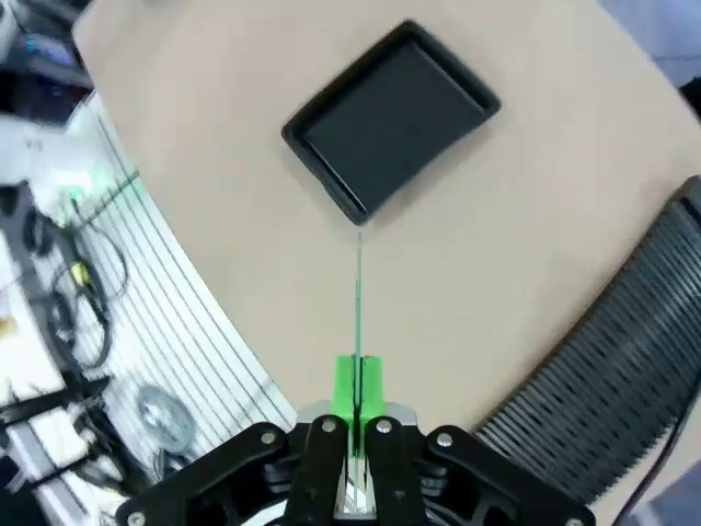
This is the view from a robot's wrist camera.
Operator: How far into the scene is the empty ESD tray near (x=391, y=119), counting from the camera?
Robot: About 39.4 cm.
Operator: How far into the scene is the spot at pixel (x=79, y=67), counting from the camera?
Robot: About 139.5 cm.
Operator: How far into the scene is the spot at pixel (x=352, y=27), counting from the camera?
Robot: About 39.7 cm.
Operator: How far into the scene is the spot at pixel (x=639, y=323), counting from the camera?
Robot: About 32.0 cm.
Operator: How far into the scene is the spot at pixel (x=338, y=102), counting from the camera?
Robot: About 40.4 cm.
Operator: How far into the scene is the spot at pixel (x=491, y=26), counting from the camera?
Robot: About 35.6 cm.
